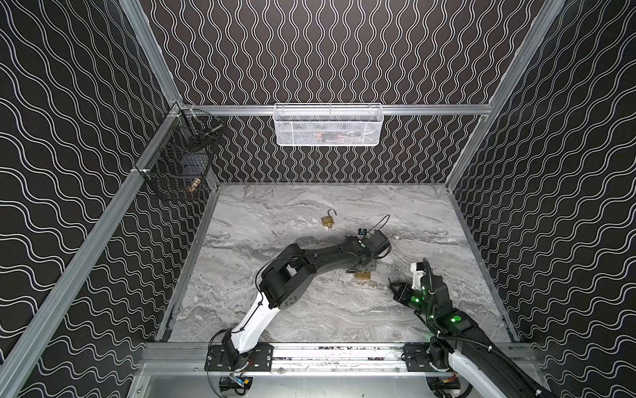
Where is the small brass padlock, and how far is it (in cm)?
(328, 222), 106.9 cm
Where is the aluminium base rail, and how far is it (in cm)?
(341, 360), 76.5 cm
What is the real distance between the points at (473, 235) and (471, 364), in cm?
64.0
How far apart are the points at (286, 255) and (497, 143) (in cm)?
92.2
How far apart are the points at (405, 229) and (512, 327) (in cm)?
49.1
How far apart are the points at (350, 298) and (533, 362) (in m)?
0.584
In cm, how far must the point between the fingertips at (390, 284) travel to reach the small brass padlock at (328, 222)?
36.0
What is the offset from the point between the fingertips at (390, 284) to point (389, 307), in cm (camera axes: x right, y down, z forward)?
-0.4, 7.9, -0.2
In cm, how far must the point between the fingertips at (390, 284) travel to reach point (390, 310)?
8.8
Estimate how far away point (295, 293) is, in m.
0.528
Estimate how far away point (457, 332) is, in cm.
59.0
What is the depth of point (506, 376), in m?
0.494
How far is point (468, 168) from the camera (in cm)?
113.9
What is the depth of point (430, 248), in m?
1.007
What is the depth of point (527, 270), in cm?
78.4
